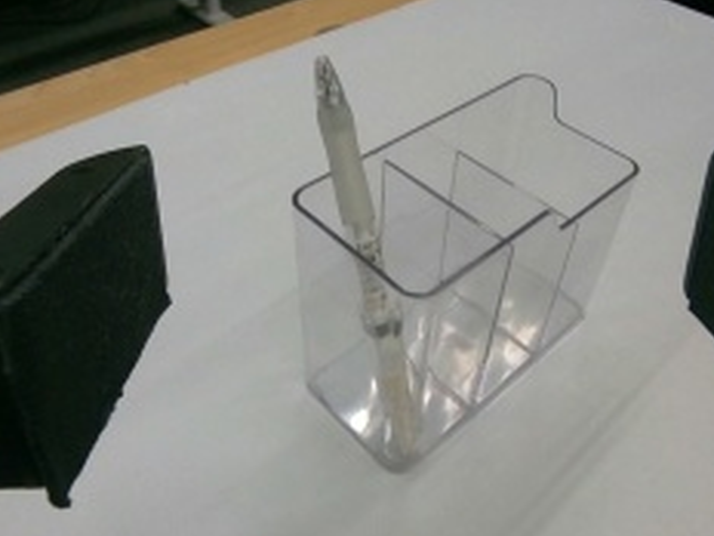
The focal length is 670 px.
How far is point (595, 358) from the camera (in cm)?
29.9
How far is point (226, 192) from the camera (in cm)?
37.8
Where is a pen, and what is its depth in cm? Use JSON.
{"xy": [380, 309], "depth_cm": 20.3}
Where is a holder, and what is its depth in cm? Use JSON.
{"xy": [500, 189], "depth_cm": 26.3}
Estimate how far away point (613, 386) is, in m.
0.288
